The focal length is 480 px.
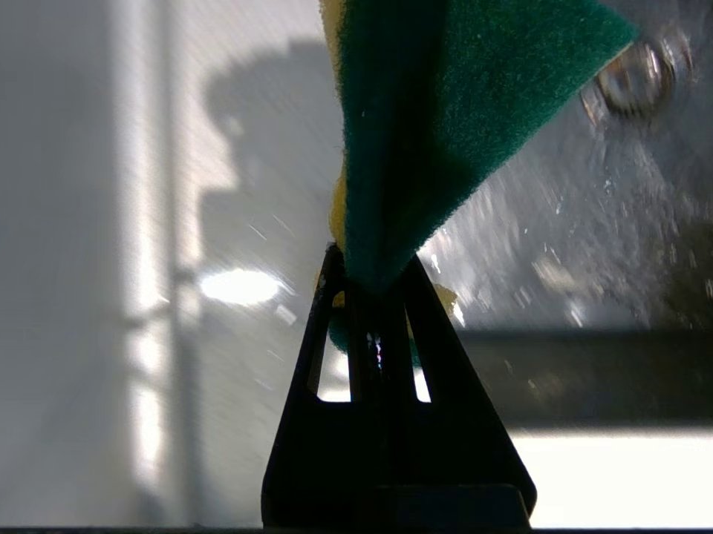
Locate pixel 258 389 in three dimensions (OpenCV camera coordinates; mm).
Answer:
(-68, 84, 328)

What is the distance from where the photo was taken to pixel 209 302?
0.317 metres

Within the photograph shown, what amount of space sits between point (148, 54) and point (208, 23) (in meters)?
0.055

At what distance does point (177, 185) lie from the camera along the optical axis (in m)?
0.287

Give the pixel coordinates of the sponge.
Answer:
(445, 110)

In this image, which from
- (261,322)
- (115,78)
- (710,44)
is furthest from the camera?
(710,44)

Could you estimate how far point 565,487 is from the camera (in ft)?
1.102

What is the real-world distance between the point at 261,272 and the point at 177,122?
0.107 metres

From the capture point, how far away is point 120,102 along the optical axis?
25.2cm

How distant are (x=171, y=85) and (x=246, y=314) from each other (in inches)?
5.88

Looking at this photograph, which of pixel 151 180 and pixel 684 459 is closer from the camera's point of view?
pixel 151 180

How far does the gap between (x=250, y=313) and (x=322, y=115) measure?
0.138 metres

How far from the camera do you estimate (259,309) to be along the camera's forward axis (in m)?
0.320

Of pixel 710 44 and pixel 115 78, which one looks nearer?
pixel 115 78

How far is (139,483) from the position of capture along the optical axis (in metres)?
0.259

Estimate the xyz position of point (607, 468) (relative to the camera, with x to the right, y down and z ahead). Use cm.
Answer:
(17.1, 13.8, 33.8)

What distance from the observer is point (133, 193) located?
25.8 centimetres

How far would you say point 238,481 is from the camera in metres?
0.332
